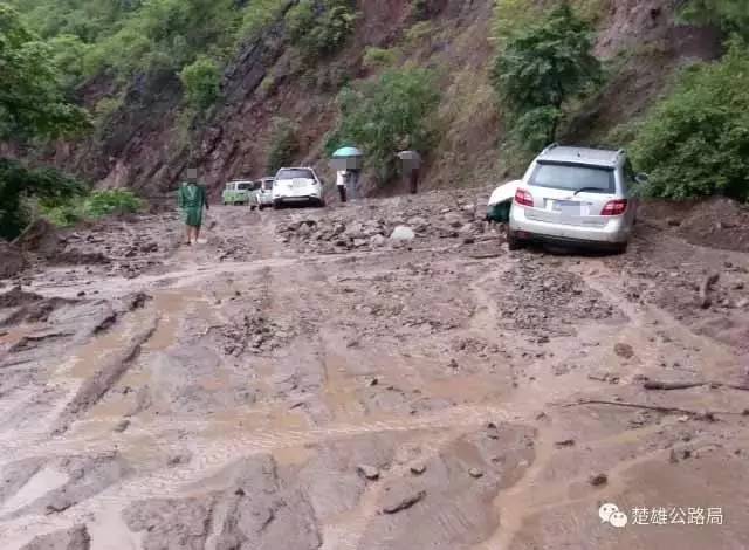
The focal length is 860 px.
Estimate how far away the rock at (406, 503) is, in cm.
509.4
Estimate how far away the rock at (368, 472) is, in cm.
553.3
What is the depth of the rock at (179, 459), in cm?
580.5
